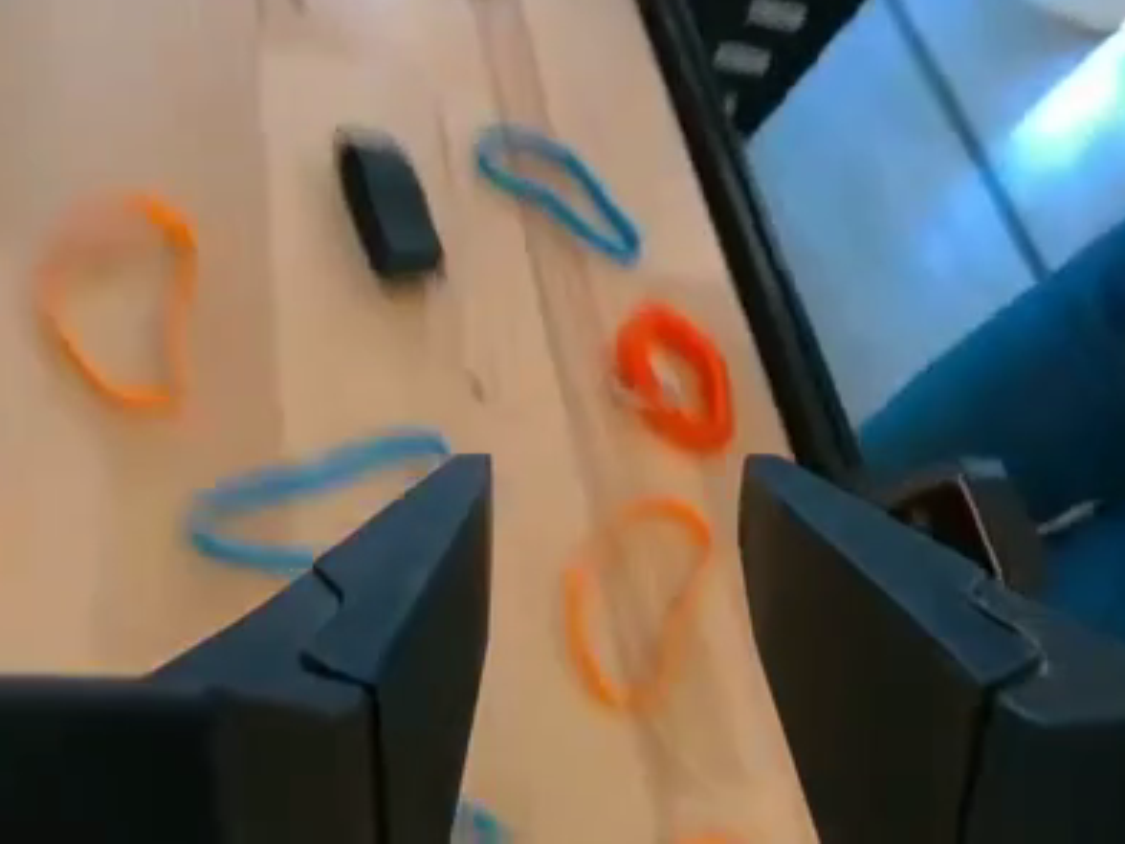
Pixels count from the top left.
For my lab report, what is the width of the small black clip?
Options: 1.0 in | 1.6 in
1.0 in

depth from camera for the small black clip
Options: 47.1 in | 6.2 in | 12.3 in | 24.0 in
12.3 in

